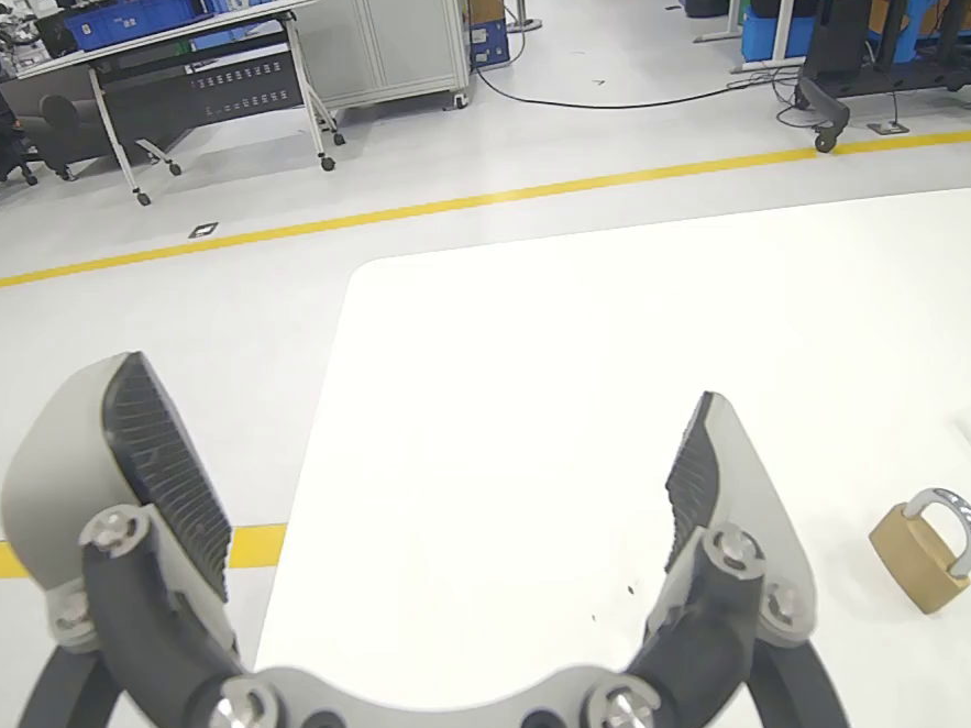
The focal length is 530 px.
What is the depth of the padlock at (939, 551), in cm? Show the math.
True size ≈ 4.4 cm
Edges: (905, 502), (965, 589)
Apparent size = √((965 - 905)² + (589 - 502)²) = 106 px
Depth = focal length · true size / apparent size = 530 · 4.4 / 106 = 22.0 cm
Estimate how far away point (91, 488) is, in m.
0.087
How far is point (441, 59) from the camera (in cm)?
276.0
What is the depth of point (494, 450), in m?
0.355
